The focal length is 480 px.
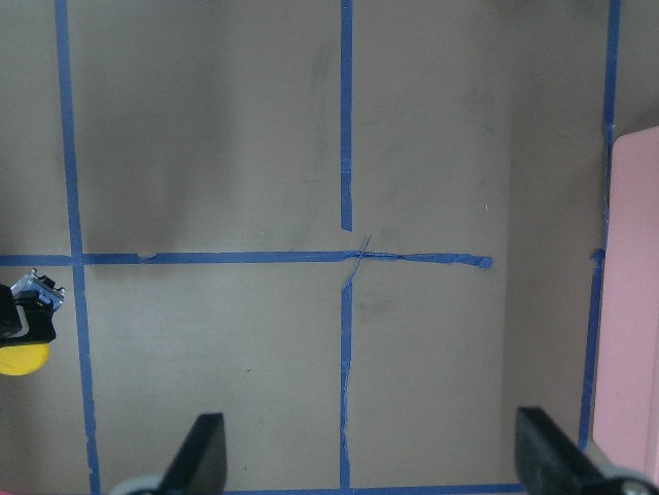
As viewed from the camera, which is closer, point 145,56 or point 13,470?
point 145,56

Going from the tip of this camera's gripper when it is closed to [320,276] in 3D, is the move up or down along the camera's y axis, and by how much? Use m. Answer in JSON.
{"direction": "up", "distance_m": 0.032}

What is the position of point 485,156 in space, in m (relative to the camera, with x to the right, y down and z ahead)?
(0.138, -0.083, 0.425)

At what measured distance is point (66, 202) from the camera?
0.42m

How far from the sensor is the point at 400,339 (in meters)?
0.45

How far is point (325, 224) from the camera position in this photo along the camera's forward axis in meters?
0.43

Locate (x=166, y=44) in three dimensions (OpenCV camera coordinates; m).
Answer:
(-0.139, -0.172, 0.403)

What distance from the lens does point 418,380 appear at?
0.46 m

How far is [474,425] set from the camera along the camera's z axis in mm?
464

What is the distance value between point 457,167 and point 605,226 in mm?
148

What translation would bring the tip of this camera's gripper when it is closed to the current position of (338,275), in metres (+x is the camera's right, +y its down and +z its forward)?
(-0.005, -0.033, 0.278)

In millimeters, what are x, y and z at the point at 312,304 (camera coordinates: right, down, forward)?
(-17, 51, 441)

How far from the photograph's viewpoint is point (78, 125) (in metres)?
0.41

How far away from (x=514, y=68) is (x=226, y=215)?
28.3 centimetres

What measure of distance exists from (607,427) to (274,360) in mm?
312

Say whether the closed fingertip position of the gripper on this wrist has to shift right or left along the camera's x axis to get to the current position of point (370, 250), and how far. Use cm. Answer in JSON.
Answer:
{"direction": "right", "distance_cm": 2.4}

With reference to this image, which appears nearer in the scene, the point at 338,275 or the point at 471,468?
the point at 338,275

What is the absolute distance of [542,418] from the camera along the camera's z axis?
0.14m

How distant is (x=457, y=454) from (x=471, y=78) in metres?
0.35

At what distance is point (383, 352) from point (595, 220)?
9.04 inches

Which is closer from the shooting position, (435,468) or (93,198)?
(93,198)

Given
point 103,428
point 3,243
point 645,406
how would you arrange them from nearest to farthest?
point 645,406 → point 3,243 → point 103,428

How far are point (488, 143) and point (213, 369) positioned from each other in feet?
1.06

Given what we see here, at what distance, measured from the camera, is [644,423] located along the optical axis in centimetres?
38.1

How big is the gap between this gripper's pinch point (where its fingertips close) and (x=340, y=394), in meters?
0.30

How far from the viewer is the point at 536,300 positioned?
0.45 metres

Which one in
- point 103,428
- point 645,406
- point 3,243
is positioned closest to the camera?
point 645,406
